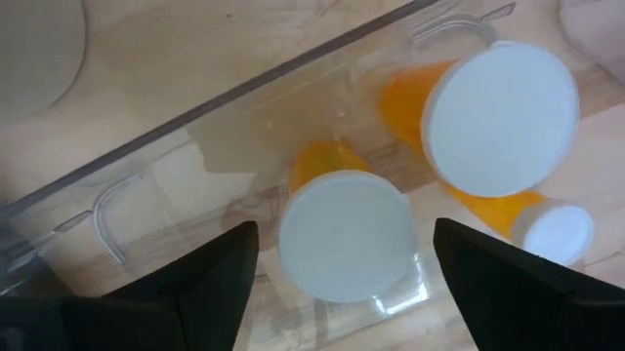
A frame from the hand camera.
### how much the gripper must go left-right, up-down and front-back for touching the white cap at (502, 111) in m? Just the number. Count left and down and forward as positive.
(-0.043, -0.043, -0.006)

